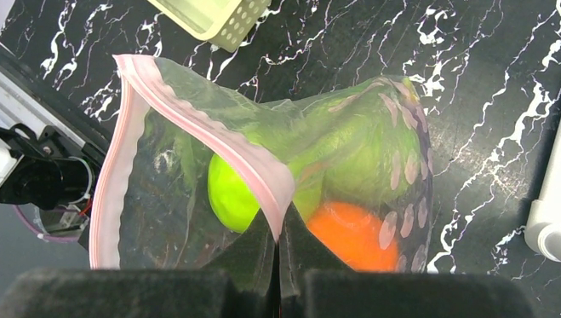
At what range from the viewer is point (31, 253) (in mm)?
559

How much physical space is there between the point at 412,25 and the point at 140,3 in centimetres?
36.4

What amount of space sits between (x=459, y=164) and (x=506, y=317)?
0.397 metres

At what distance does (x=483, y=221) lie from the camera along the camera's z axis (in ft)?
1.253

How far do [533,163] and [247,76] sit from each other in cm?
33.0

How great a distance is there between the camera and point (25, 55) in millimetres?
572

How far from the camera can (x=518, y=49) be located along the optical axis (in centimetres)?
37.6

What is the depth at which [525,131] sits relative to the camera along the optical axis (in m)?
0.373

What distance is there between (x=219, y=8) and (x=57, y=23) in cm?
27.2

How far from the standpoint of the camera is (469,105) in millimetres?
389

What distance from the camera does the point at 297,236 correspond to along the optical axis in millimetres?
104

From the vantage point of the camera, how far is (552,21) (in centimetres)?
36.8

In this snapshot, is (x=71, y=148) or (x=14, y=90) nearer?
(x=71, y=148)

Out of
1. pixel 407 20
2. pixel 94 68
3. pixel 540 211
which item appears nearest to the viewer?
pixel 540 211

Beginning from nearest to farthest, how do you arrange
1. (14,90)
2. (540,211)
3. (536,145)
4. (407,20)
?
1. (540,211)
2. (536,145)
3. (407,20)
4. (14,90)

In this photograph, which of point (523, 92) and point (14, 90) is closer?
point (523, 92)

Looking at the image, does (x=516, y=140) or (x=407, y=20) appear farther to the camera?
(x=407, y=20)

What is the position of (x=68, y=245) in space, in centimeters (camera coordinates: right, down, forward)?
(-31.0, 12.6, 53.8)

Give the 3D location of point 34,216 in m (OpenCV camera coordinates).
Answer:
(-0.375, 0.088, 0.560)

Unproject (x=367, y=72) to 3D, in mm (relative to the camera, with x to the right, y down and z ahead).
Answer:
(99, -99, 420)

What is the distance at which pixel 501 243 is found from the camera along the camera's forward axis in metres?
0.376

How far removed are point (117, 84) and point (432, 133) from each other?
42.2cm

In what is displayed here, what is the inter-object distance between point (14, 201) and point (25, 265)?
8.32 inches
